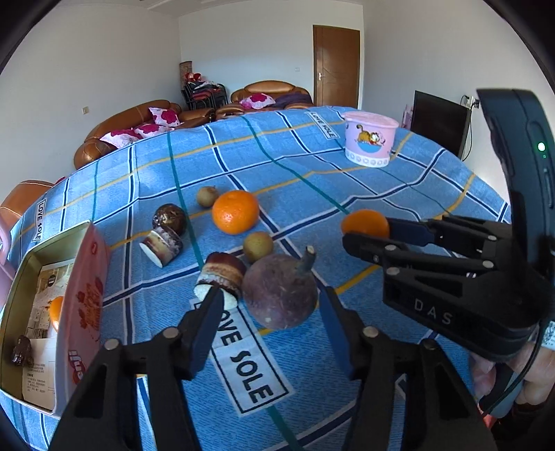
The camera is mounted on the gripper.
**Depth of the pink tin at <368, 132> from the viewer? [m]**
approx. 0.284 m

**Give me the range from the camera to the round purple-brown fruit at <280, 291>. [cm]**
approx. 11.3 cm

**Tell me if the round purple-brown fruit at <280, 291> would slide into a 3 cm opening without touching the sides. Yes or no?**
no

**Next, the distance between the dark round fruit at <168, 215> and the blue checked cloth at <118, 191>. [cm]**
approx. 18.2 cm

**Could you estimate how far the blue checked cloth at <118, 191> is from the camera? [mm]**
approx. 278 mm

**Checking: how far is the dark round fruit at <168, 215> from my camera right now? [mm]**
approx. 191 mm

